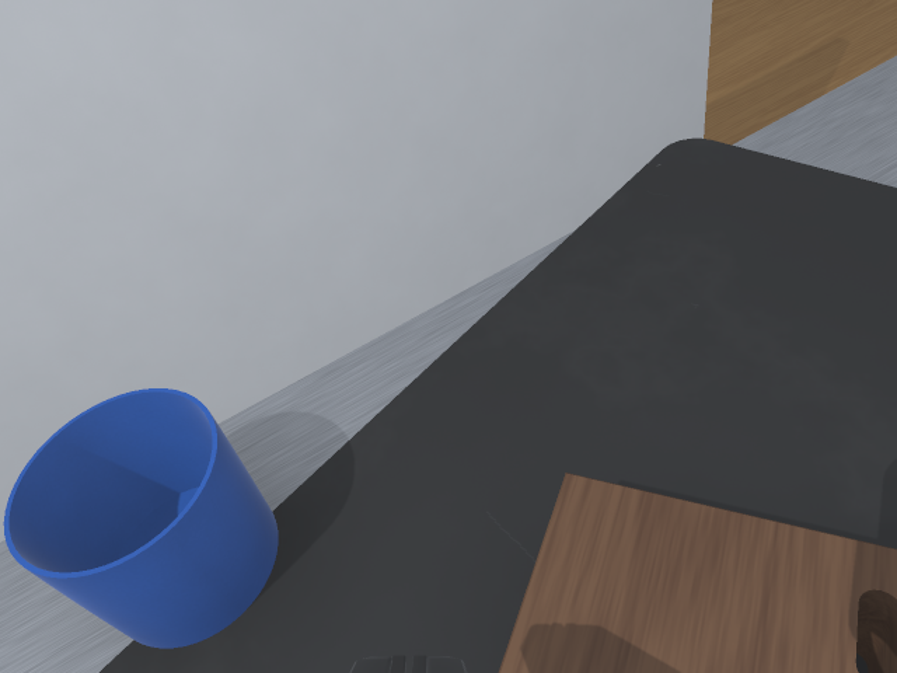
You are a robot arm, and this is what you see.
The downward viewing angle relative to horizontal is 45°.
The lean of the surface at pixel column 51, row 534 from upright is 2°.
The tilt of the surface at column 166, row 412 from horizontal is 88°.
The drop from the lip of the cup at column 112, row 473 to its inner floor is 0.04 metres.
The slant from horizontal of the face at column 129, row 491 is 88°.
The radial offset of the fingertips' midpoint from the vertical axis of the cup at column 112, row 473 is 0.10 metres.
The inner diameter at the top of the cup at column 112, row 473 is 0.05 metres.
